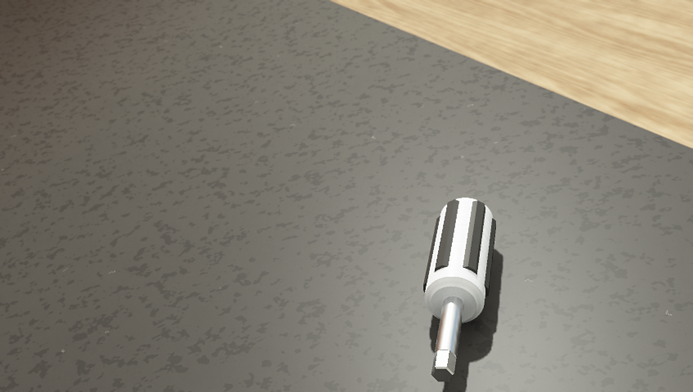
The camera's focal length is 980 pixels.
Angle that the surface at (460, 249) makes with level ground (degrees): 11 deg
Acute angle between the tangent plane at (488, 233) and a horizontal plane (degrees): 66 deg
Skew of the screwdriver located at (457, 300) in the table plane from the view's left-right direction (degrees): 79 deg
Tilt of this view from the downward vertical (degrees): 60 deg
